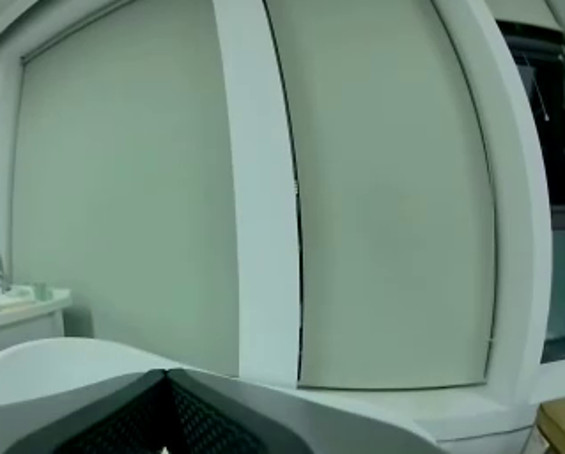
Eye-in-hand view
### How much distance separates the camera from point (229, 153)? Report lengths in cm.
roughly 105.5 centimetres

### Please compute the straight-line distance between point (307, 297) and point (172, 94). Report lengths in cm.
roughly 102.0 centimetres

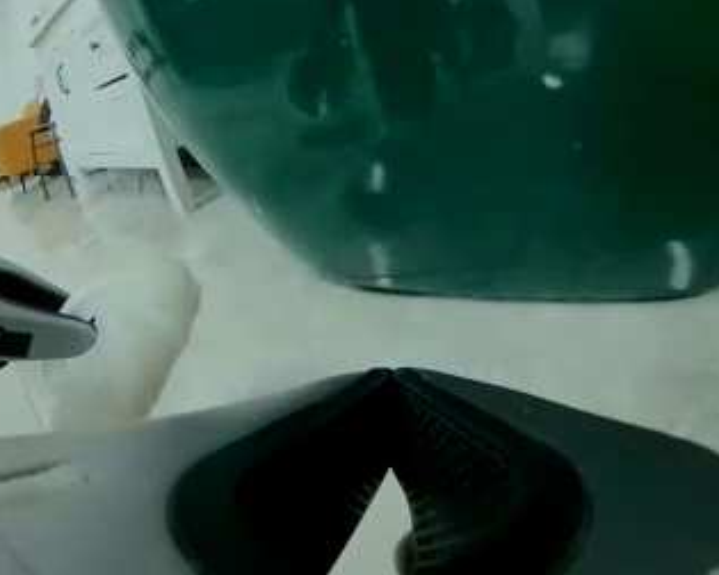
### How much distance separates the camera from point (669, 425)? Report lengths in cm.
roughly 25.4 centimetres

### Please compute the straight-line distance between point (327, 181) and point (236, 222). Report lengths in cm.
roughly 53.6 centimetres

